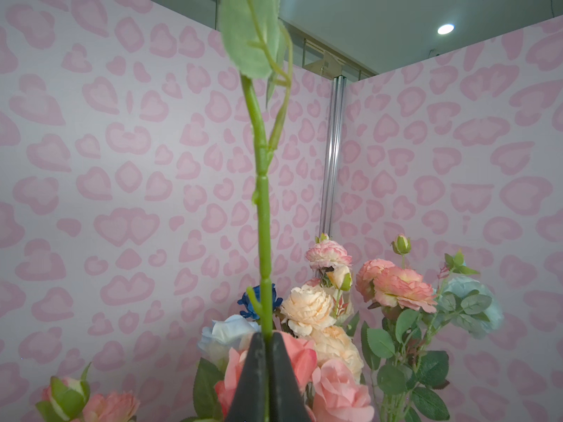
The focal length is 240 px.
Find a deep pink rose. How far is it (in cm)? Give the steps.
Position in the image: (402, 289)
Edge pixels: (403, 306), (409, 269)
Span in the image = sqrt((409 - 403)^2 + (306 - 269)^2) = 37 px
True span ≈ 4.7 cm
Depth = focal length * true span / span in the image = 240 * 4.7 / 37 = 30.5 cm
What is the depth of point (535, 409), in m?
0.462
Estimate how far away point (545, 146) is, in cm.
45.0
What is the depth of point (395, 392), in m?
0.280
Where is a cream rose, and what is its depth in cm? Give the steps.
Position in the image: (308, 305)
Edge pixels: (285, 318), (332, 298)
Span in the image = sqrt((332 - 285)^2 + (318 - 298)^2) = 51 px
True span ≈ 6.5 cm
Depth = focal length * true span / span in the image = 240 * 6.5 / 51 = 30.6 cm
